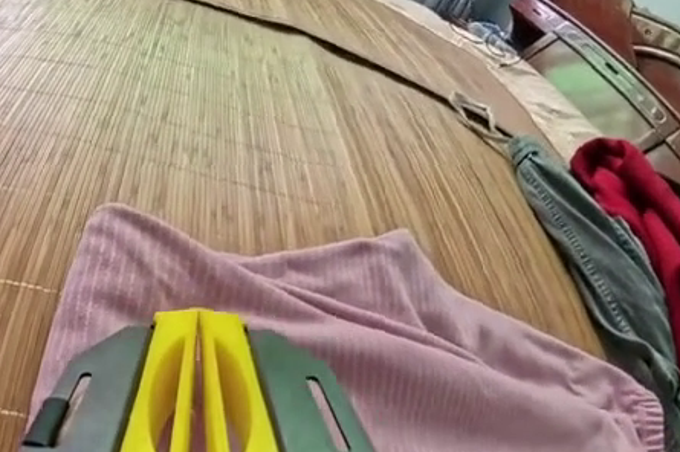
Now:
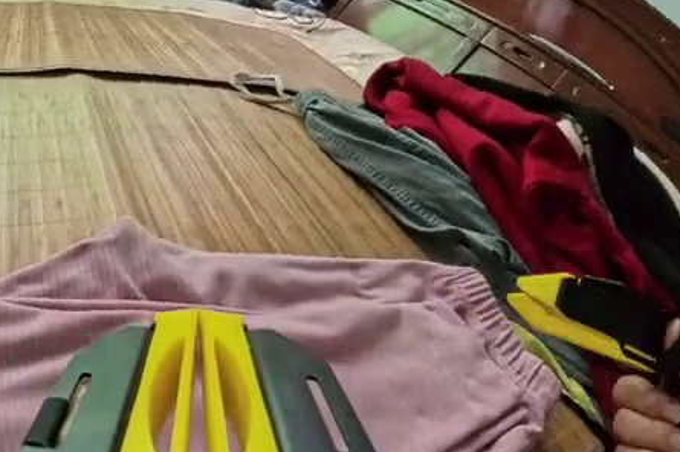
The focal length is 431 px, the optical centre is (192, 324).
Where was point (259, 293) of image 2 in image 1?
[505, 361]
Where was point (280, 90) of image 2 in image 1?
[492, 125]
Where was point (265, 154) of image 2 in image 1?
[484, 193]
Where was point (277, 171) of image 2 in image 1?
[497, 217]
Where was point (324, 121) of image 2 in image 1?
[541, 177]
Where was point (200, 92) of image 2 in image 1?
[422, 100]
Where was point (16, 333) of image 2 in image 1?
[302, 344]
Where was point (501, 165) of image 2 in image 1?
out of view
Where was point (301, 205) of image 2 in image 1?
[518, 264]
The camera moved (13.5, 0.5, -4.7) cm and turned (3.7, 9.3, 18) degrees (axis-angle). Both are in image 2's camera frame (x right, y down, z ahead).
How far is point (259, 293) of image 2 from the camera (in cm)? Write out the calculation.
Same point in image 1: (505, 361)
Lens distortion: too large to triangulate
Depth by eye ≈ 35.9 cm
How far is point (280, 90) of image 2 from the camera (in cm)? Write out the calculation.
Same point in image 1: (492, 125)
Lens distortion: too large to triangulate
Depth by eye ≈ 77.3 cm
